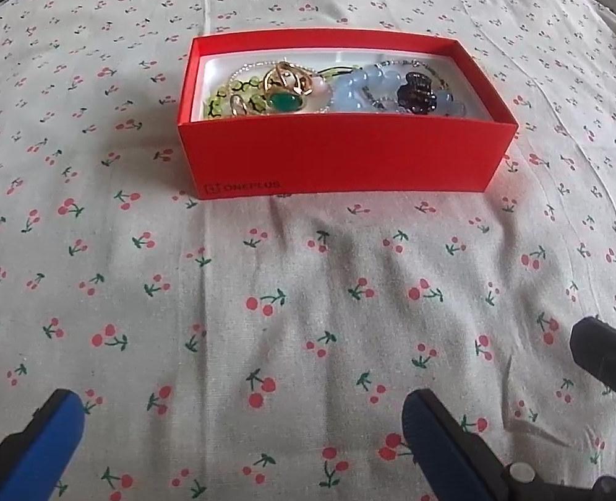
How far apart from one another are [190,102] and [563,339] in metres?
0.23

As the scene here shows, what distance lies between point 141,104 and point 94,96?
0.05 m

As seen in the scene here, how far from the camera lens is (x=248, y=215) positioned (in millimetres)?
202

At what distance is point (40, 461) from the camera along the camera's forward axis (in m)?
0.06

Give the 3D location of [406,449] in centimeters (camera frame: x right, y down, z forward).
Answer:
(4.4, 8.0, 14.0)

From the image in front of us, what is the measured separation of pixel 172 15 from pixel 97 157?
0.686 feet

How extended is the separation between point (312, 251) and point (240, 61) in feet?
0.42

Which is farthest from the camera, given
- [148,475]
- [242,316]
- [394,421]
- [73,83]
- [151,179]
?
[73,83]

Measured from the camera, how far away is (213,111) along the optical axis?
19.0 cm

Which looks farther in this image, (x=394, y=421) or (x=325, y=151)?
(x=325, y=151)

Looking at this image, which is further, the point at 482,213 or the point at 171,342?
the point at 482,213

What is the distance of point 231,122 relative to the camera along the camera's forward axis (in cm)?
16.4

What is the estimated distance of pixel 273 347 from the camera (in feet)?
0.54

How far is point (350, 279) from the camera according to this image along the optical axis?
0.604 ft

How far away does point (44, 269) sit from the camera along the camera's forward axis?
6.71 inches

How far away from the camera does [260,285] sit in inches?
7.06

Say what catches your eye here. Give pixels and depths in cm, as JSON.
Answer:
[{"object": "red open box", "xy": [343, 157], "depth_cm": 19.0}]

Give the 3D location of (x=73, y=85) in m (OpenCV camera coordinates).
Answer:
(-0.188, -0.146, 0.255)
